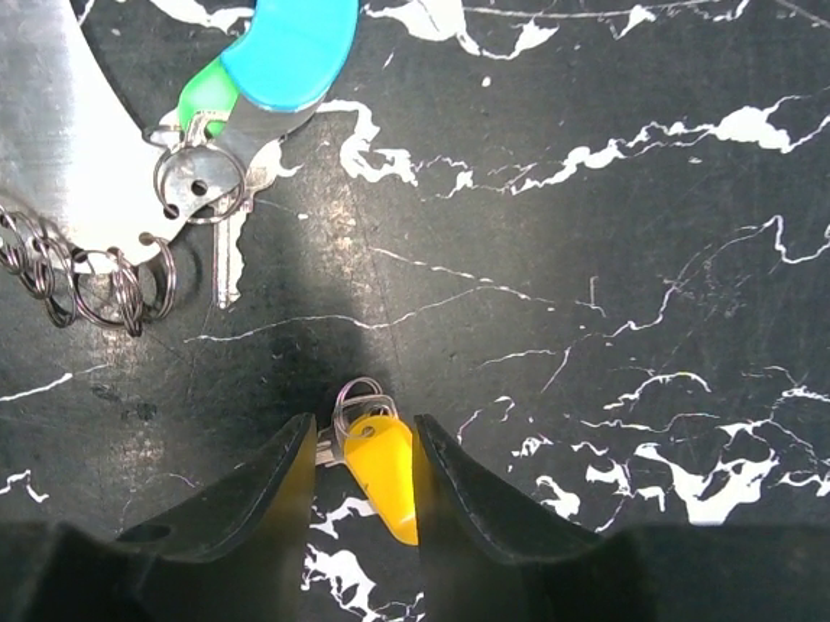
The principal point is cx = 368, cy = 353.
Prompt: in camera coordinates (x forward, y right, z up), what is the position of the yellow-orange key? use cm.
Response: 17.4, 0.3, -2.8

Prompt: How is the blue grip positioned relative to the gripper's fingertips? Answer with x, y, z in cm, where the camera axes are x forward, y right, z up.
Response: -0.4, -2.0, 9.4

